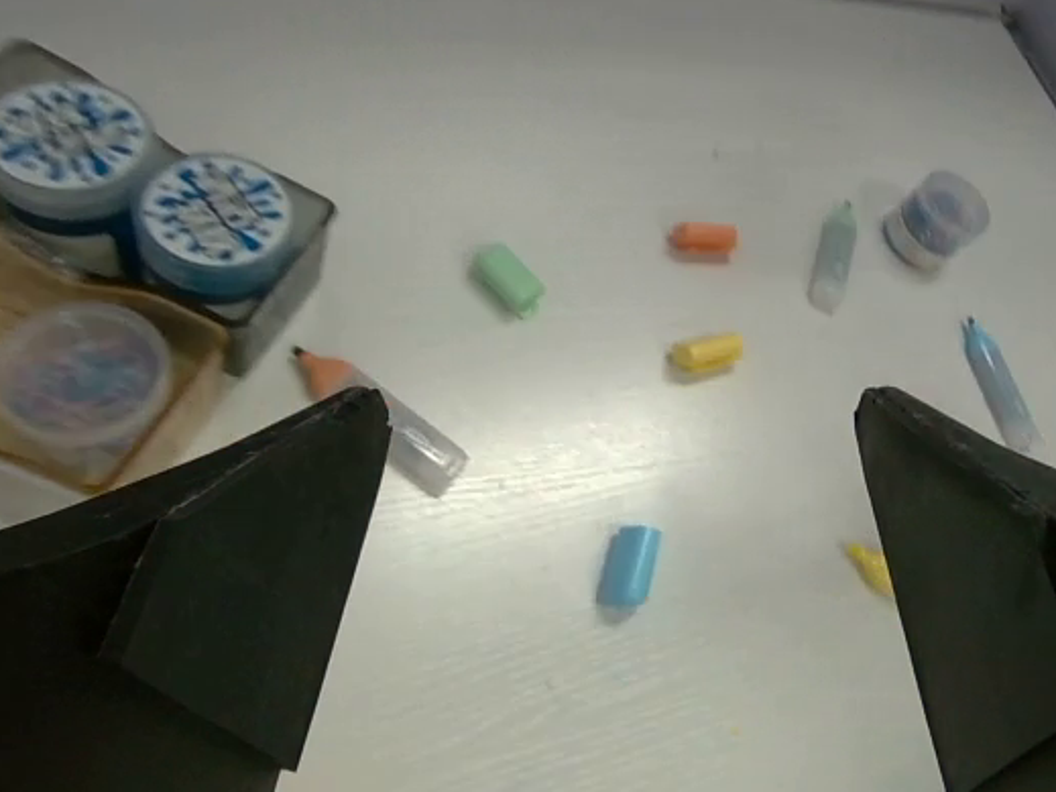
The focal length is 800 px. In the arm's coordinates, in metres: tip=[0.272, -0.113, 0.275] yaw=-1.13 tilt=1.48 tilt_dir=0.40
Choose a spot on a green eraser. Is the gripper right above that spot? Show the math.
Green eraser: pixel (497, 267)
Going straight down, the gripper lands at: (420, 656)
Offset right in the picture ≈ 0.010 m
Offset up in the picture ≈ 0.204 m
Picture right, in the arm's axes = (cos(yaw), sin(yaw)) = (cos(-1.13), sin(-1.13)) = (0.427, -0.904)
Picture up, in the arm's axes = (-sin(yaw), cos(yaw)) = (0.904, 0.427)
Move = offset right * picture right + offset up * picture up = 0.010 * (0.427, -0.904) + 0.204 * (0.904, 0.427) = (0.189, 0.078) m
Goal = tip + move = (0.272, -0.113) + (0.189, 0.078) = (0.461, -0.035) m
Length of the move = sqrt(0.189^2 + 0.078^2) = 0.204 m
Lined up (within 0.02 m)? 0.204 >= 0.02, so no
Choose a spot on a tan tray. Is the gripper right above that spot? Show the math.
Tan tray: pixel (31, 284)
Going straight down, the gripper lands at: (420, 656)
Offset right in the picture ≈ -0.192 m
Offset up in the picture ≈ 0.134 m
Picture right, in the arm's axes = (cos(yaw), sin(yaw)) = (cos(-1.13), sin(-1.13)) = (0.427, -0.904)
Picture up, in the arm's axes = (-sin(yaw), cos(yaw)) = (0.904, 0.427)
Move = offset right * picture right + offset up * picture up = -0.192 * (0.427, -0.904) + 0.134 * (0.904, 0.427) = (0.039, 0.231) m
Goal = tip + move = (0.272, -0.113) + (0.039, 0.231) = (0.311, 0.118) m
Length of the move = sqrt(0.039^2 + 0.231^2) = 0.234 m
Lined up (within 0.02 m)? 0.234 >= 0.02, so no
